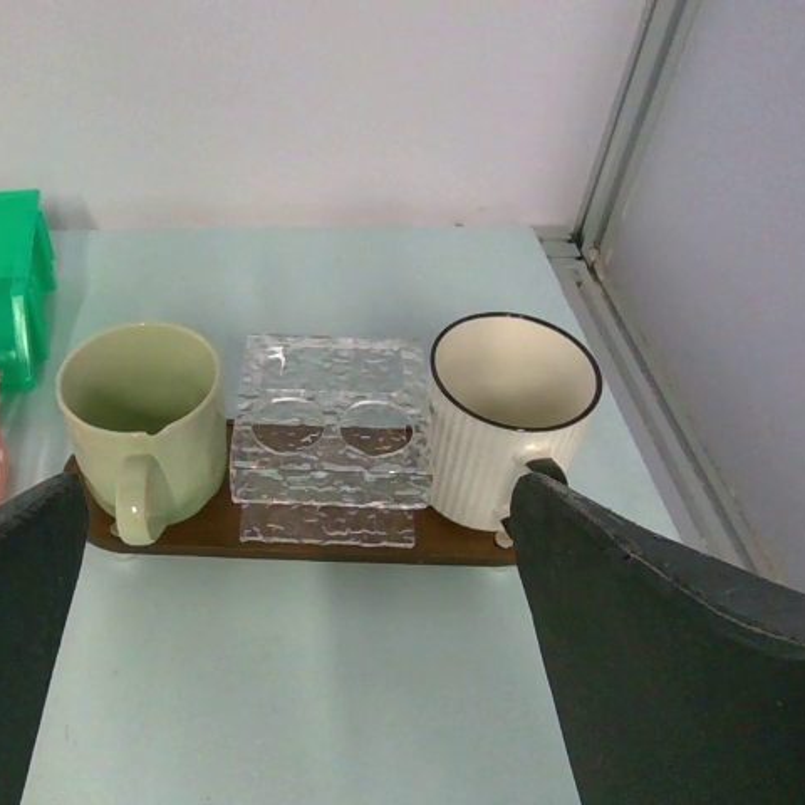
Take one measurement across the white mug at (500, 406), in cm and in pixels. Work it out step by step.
Real span ≈ 12.3 cm
Endpoints: (447, 518), (542, 318)
Span in pixels = √((542 − 447)² + (518 − 318)²) = 221 px
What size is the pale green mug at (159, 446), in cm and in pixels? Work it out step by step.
Real span ≈ 11.5 cm
Endpoints: (120, 326), (183, 520)
Span in pixels = √((183 − 120)² + (520 − 326)²) = 204 px
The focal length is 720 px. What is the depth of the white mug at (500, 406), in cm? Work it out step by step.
Depth = focal length × real span / span in pixels = 720 × 12.3 / 221 = 40.1 cm
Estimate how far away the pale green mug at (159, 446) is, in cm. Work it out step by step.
Depth = focal length × real span / span in pixels = 720 × 11.5 / 204 = 40.6 cm
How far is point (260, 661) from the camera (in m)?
0.389
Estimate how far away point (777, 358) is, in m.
0.473
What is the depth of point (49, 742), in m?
0.359
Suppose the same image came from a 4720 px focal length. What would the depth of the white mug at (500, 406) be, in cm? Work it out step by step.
Depth = focal length × real span / span in pixels = 4720 × 12.3 / 221 = 262.7 cm
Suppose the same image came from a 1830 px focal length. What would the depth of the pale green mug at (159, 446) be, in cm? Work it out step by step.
Depth = focal length × real span / span in pixels = 1830 × 11.5 / 204 = 103.2 cm
